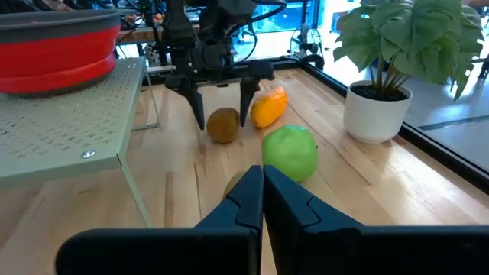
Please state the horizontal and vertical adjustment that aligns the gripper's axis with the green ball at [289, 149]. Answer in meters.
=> 0.047 m to the right, 0.068 m down
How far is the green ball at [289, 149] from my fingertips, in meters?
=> around 0.205 m
